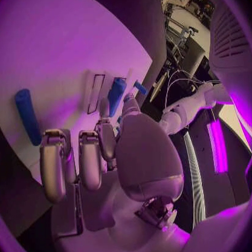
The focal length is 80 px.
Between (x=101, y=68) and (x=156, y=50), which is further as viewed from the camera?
(x=156, y=50)

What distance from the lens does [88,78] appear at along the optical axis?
3.80 inches

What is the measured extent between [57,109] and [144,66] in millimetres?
268

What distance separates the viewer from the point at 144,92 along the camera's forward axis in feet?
0.77

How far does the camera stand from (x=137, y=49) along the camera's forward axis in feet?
0.50

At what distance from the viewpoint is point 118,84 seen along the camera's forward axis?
0.402ft

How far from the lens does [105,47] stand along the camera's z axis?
0.09 m

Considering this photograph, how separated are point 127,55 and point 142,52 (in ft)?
0.23

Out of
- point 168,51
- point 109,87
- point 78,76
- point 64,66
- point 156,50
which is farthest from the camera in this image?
point 168,51

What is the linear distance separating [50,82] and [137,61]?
0.650 ft

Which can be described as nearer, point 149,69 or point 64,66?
point 64,66

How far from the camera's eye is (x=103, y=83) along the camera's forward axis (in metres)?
0.11

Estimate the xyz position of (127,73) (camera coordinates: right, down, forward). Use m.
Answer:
(0.004, -0.099, 0.176)

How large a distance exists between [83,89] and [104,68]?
0.04 meters

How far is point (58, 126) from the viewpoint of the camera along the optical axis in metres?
0.09

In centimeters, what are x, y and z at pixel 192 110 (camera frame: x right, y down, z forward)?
(34.4, -5.8, 33.9)

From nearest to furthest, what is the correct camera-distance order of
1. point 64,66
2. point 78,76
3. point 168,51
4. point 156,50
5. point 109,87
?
point 64,66 < point 78,76 < point 109,87 < point 156,50 < point 168,51

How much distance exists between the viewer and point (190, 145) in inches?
83.64

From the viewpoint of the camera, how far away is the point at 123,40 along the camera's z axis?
0.345 ft

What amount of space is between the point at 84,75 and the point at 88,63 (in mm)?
13

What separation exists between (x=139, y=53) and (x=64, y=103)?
0.617ft

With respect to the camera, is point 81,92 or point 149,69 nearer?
point 81,92

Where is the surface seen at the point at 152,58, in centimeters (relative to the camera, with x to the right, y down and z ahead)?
(10.2, -20.4, 25.9)
